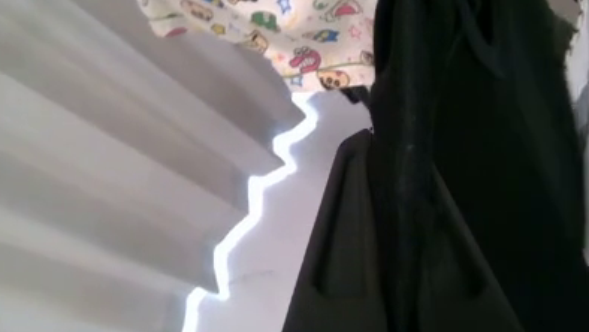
**Depth check: which is nearer the camera, point 117,274 or point 568,6? Tell me briefly.**
point 568,6

**how far behind point 168,151, depth-wise, is point 296,138? No need to be exact. Tell me briefly.**
The gap is 0.3 metres.

**I'm trying to figure out if point 320,163 or point 81,136 is closer to the camera. Which? Tell me briefly.**
The nearer one is point 81,136.

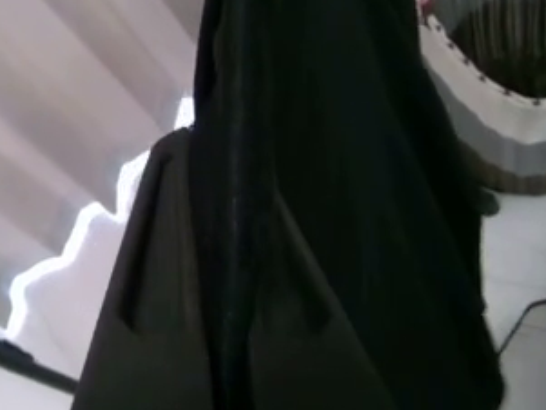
**Depth check: which is nearer the camera, point 11,91 or point 122,113? Tell me briefly.**
point 11,91

**how far behind point 532,260, depth-wise, is point 155,58? No need to be exact. Tell me briefly.**
The gap is 0.3 metres.

**I'm trying to figure out if point 35,260 or point 86,2 is closer to the camera. Which? Tell me briefly.**
The nearer one is point 86,2.

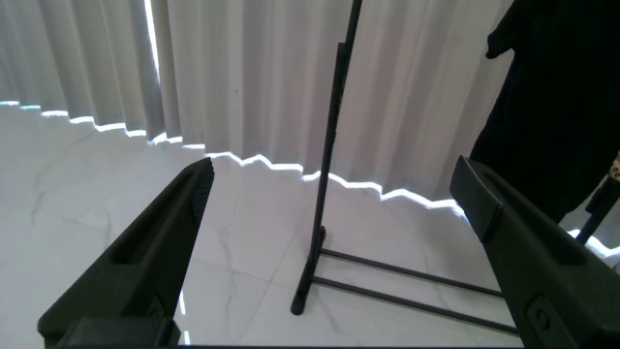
**Depth check: which is nearer the camera, point 7,187 or point 331,138? Tell me briefly.**
point 331,138

**how far behind point 504,102, depth-wise, is point 59,229? No need to be exact. Tell me briefly.**
The gap is 0.3 metres.

